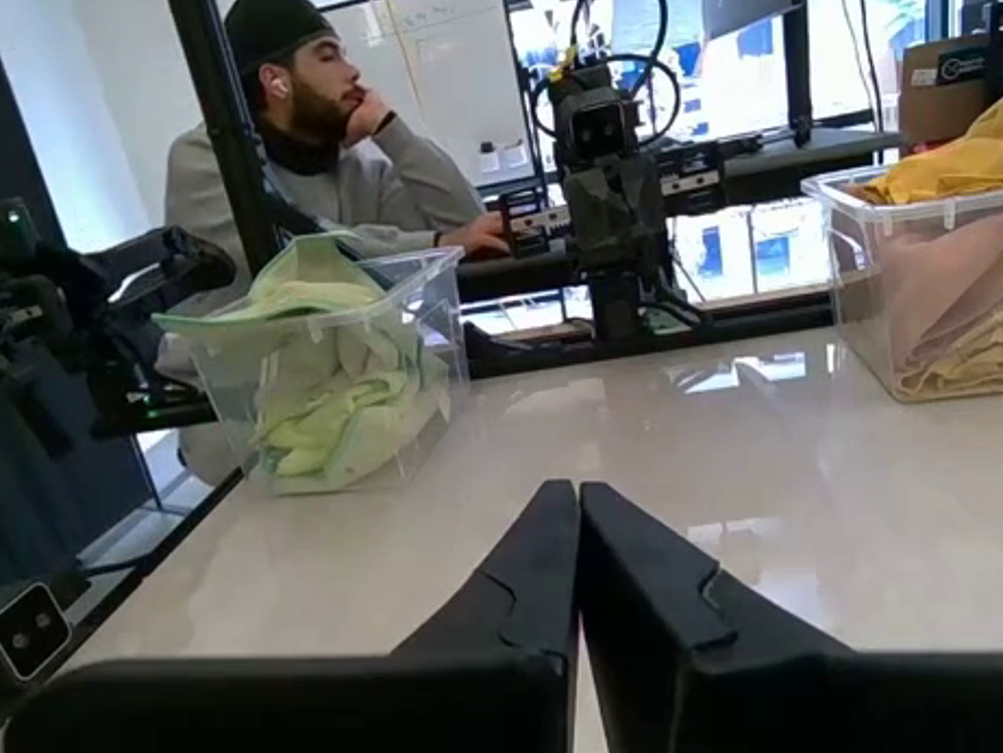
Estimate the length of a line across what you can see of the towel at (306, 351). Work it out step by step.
True size ≈ 17.3 cm
Endpoints: (257, 276), (382, 464)
Size in the image = √((382 − 257)² + (464 − 276)²) = 226 px
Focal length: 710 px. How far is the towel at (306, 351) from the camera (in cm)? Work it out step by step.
Depth = focal length × true size ÷ size in the image = 710 × 17.3 ÷ 226 = 54.3 cm
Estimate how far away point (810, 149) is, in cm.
104.5
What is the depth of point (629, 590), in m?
0.074
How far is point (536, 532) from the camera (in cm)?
8.5
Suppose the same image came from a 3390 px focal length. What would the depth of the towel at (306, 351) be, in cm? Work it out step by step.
Depth = focal length × true size ÷ size in the image = 3390 × 17.3 ÷ 226 = 259.5 cm
